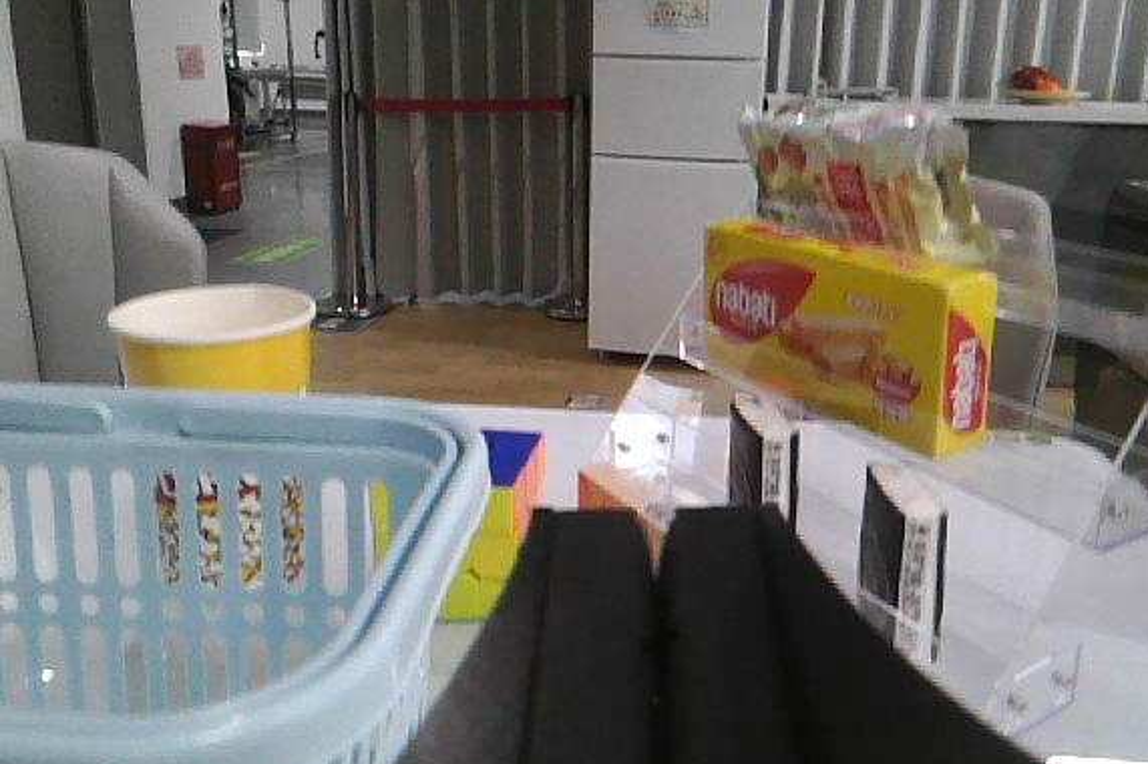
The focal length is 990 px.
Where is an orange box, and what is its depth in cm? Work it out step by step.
Location: (873, 334)
Endpoints: (828, 412), (864, 247)
Size in the image = sqrt((864 - 828)**2 + (412 - 247)**2) = 169 px
True size ~ 9.4 cm
Depth = focal length * true size / size in the image = 990 * 9.4 / 169 = 55.1 cm
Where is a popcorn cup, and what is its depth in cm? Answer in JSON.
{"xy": [244, 330], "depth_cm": 62.5}
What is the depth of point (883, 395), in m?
0.52
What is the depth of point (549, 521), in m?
0.11
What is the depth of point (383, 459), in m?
0.43
